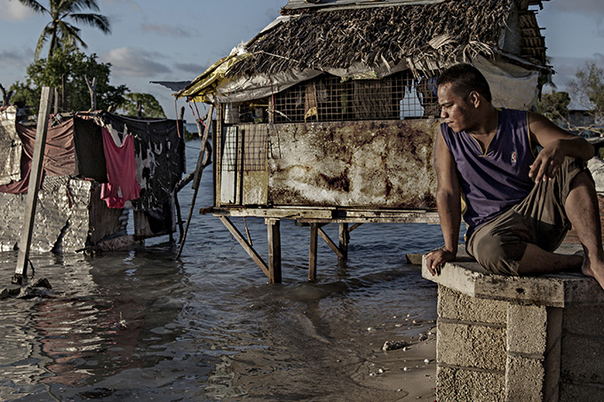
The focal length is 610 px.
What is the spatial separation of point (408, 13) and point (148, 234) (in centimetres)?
903

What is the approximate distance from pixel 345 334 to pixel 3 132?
10.7 m

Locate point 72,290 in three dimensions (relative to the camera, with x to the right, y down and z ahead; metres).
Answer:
(-4.22, 1.65, 11.10)

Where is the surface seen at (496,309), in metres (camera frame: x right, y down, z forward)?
(1.27, 0.71, 4.05)

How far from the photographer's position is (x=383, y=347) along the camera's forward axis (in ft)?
25.2

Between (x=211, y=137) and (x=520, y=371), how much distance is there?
8.98 m

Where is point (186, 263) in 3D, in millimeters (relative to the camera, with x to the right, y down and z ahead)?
(-2732, 1459, 14300)

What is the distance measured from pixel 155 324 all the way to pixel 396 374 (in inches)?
161

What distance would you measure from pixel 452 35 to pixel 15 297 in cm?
844

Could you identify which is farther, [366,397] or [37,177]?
[37,177]

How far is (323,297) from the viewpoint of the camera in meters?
10.9

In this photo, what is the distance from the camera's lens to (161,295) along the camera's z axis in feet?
36.5

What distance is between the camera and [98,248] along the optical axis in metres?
14.2

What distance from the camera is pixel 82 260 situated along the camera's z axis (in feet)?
45.0

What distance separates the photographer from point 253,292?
11.3 m

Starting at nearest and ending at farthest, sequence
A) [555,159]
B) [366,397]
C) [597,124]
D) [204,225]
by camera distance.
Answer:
[555,159] < [366,397] < [204,225] < [597,124]

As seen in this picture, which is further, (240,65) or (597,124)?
(597,124)

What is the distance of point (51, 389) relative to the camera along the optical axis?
6399 millimetres

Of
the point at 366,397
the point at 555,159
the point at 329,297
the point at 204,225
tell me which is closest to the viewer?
the point at 555,159

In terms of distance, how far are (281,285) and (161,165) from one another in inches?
224

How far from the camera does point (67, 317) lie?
369 inches

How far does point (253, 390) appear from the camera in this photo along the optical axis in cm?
626
